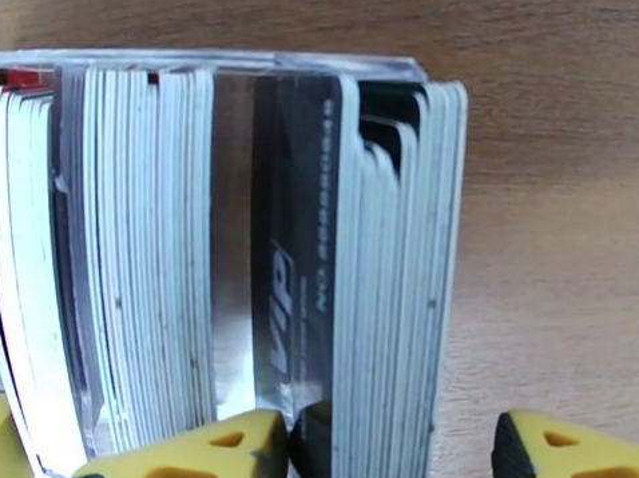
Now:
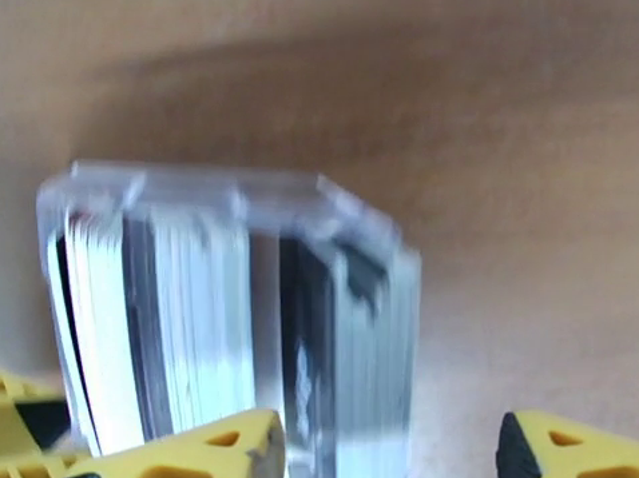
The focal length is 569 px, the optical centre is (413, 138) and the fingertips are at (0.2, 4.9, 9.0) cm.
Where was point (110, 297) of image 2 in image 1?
[31, 182]
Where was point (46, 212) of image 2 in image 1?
out of view
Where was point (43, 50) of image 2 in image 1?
out of view
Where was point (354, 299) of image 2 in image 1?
[365, 143]
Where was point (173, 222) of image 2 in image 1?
[112, 65]
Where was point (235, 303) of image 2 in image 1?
[189, 173]
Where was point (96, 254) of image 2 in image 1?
[17, 122]
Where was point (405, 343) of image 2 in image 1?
[444, 201]
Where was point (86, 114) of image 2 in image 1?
out of view
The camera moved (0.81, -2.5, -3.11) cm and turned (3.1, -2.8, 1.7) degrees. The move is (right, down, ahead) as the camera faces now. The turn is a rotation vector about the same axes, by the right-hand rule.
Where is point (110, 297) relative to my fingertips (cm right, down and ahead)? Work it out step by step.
Match in image 1: (31, 182)
Lens distortion: too large to triangulate
Estimated depth: about 12.2 cm
Right of the camera: about -7.6 cm
Down from the camera: about 4.0 cm
From the fingertips = (right, down, depth) - fingertips = (-7.6, 4.0, 12.2) - (0.2, 4.9, 9.0) = (-7.8, -0.9, 3.2) cm
Is that point where the fingertips would close? no
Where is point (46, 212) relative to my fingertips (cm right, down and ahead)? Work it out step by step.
Match in image 1: out of view, so can't triangulate
Estimated depth: about 12.5 cm
Right of the camera: about -9.8 cm
Down from the camera: about 2.0 cm
From the fingertips = (right, down, depth) - fingertips = (-9.8, 2.0, 12.5) - (0.2, 4.9, 9.0) = (-10.0, -2.9, 3.5) cm
Is that point where the fingertips would close? no
